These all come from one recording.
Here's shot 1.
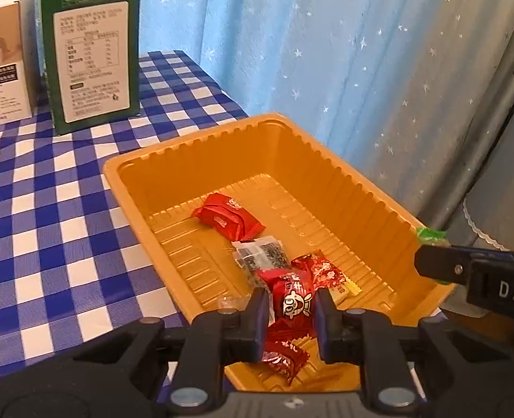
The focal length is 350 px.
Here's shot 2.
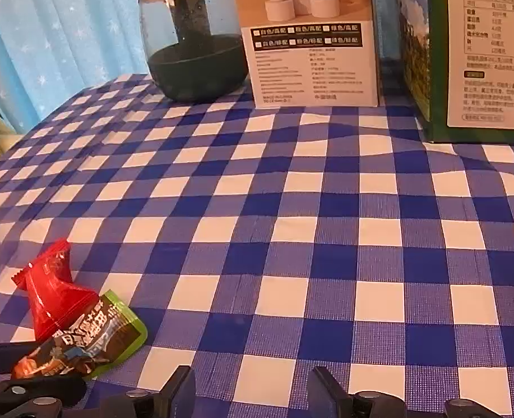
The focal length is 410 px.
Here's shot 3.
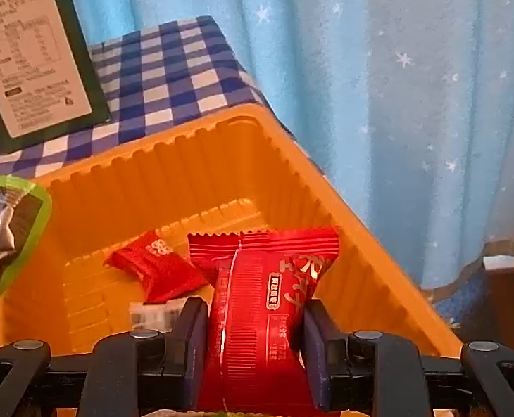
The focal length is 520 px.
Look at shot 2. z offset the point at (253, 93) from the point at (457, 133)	15.7 cm
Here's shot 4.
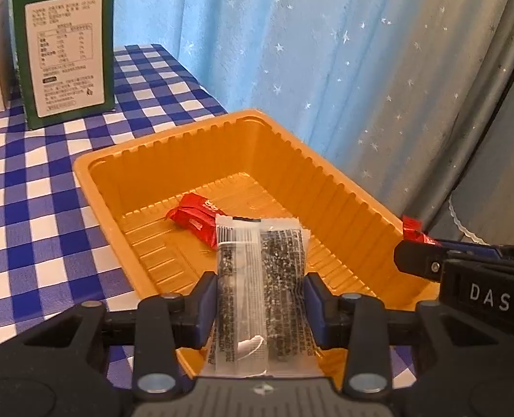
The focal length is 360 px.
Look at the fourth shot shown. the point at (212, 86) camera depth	83.3 cm
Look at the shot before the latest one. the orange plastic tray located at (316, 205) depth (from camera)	30.6 cm
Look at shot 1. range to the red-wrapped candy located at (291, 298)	14.1 cm
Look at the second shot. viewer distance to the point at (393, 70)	48.3 cm
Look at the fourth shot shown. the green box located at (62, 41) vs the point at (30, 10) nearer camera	The point at (30, 10)
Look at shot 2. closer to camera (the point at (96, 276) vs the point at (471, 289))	The point at (471, 289)
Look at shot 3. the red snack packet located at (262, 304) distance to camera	13.5 cm
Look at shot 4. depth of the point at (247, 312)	14.1 cm
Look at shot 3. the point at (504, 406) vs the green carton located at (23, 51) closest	The point at (504, 406)
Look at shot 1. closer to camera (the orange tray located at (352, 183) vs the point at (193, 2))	The orange tray located at (352, 183)
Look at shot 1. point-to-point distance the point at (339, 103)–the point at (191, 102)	50.8 cm
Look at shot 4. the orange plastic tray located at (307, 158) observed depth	34.8 cm
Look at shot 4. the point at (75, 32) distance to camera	35.1 cm
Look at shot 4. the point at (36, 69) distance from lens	35.2 cm
